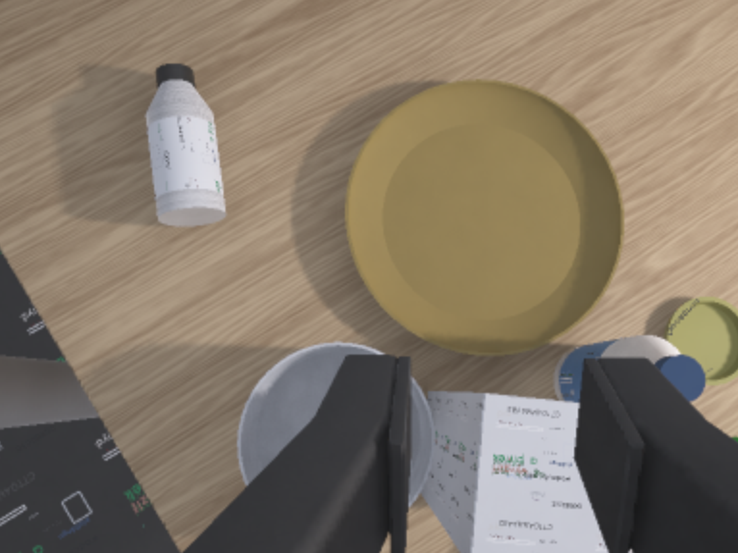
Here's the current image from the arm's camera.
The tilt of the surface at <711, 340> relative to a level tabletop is 0°.
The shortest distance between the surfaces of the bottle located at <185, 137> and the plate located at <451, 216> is 9.6 centimeters.
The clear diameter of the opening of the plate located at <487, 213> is 23.4 centimeters.
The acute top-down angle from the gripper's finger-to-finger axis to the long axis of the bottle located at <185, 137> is 80°.
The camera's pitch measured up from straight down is 10°.
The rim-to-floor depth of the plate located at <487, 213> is 2.0 centimeters.
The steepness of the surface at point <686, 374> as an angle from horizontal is 0°.
